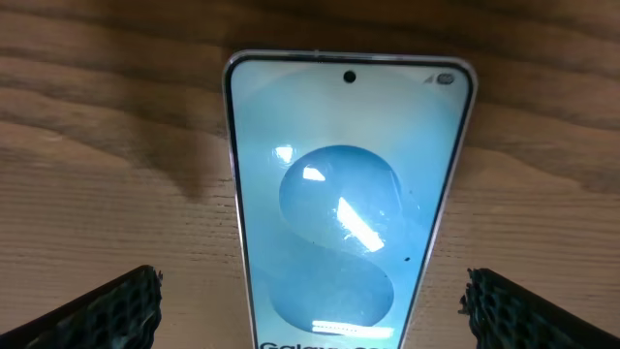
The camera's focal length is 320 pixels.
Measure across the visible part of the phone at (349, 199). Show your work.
True span ≈ 7.0 cm
Opposite edges: (236, 199), (443, 199)
Span in the image = 443 − 236 = 207 px
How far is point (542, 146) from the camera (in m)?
0.104
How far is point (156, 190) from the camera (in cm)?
11.4
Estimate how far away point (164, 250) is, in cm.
12.8
